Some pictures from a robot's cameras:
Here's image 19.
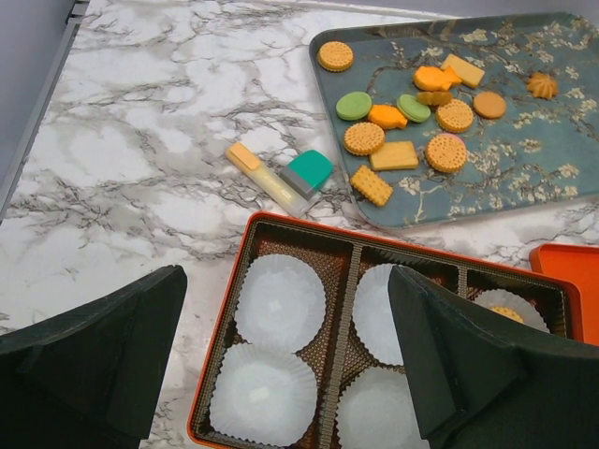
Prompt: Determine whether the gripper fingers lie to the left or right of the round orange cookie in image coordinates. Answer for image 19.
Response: left

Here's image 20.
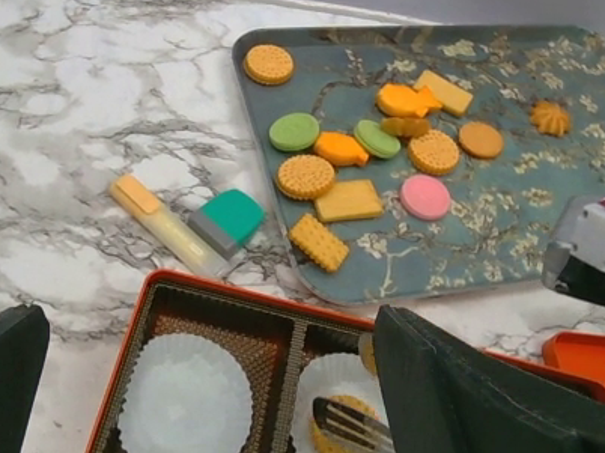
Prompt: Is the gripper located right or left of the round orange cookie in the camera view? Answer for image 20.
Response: left

